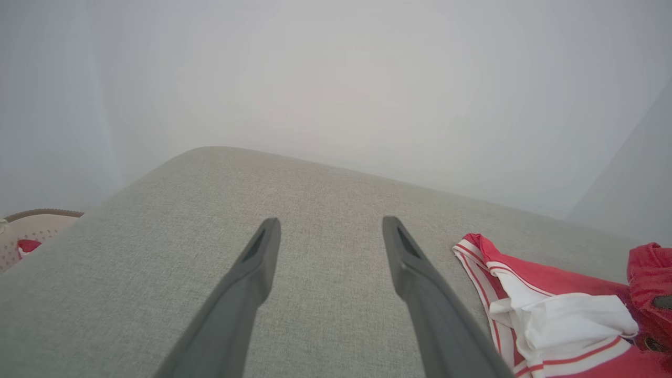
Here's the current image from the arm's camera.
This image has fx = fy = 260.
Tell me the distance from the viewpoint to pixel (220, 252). 270 mm
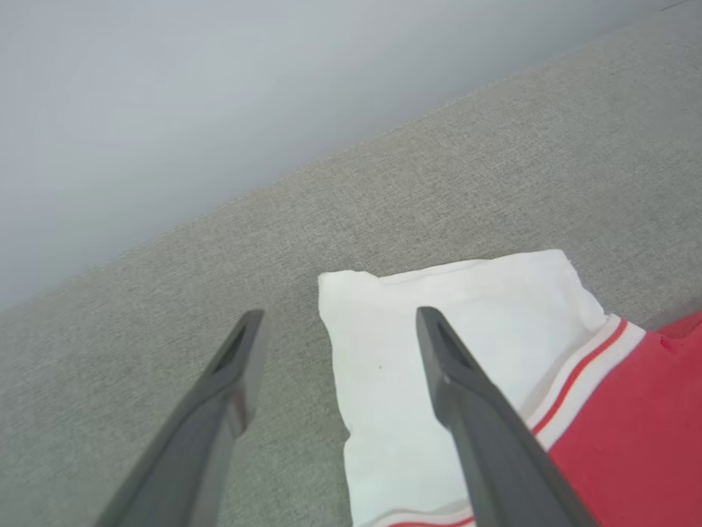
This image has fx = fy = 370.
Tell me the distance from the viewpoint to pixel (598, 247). 218 mm
